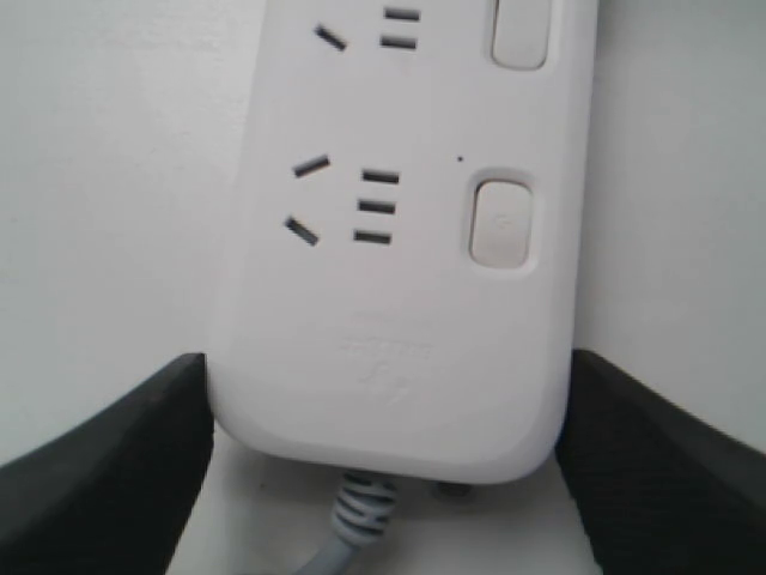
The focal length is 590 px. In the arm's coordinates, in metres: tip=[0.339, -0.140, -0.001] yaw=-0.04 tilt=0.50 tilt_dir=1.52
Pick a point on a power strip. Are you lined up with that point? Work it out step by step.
Power strip: pixel (396, 312)
Going straight down, the gripper lands at: (389, 418)
Gap right in the picture ≈ 0.001 m
Gap up in the picture ≈ 0.020 m
Picture right, in the arm's axes = (cos(yaw), sin(yaw)) = (cos(-0.04), sin(-0.04)) = (0.999, -0.040)
Picture up, in the arm's axes = (-sin(yaw), cos(yaw)) = (0.040, 0.999)
Move = gap right × picture right + gap up × picture up = 0.001 × (0.999, -0.040) + 0.020 × (0.040, 0.999) = (0.002, 0.020) m
Target = tip + move = (0.339, -0.140) + (0.002, 0.020) = (0.341, -0.120) m
Distance to move = √(0.002² + 0.020²) = 0.02010 m
Lined up (within 0.02 m)? 0.02010 ≥ 0.02, so no
